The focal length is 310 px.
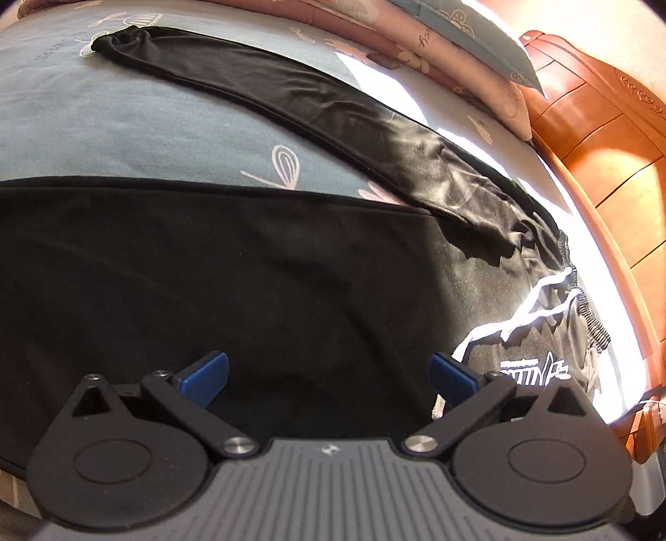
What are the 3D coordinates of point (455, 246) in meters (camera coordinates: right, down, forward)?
(0.137, -0.035, 0.315)

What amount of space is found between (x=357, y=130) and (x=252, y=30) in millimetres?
394

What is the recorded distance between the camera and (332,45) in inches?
23.06

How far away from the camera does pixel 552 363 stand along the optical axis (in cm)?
28.3

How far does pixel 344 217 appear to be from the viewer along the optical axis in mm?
256

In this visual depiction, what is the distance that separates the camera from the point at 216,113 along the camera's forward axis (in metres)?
0.27

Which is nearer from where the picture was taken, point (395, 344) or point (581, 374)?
point (395, 344)

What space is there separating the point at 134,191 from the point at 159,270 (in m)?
0.07

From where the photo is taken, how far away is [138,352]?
0.14 m

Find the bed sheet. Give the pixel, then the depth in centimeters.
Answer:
[437, 96], 69.2 centimeters

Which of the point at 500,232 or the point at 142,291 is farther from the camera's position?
the point at 500,232

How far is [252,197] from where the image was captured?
8.87 inches

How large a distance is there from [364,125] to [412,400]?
352mm

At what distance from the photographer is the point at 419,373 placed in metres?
0.21

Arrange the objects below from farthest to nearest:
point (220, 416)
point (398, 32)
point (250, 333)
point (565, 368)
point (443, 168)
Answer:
point (398, 32) → point (443, 168) → point (565, 368) → point (250, 333) → point (220, 416)

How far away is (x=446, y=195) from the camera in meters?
0.37

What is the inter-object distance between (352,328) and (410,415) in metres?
0.07

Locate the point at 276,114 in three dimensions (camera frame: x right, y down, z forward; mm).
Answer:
(-58, -182, 303)
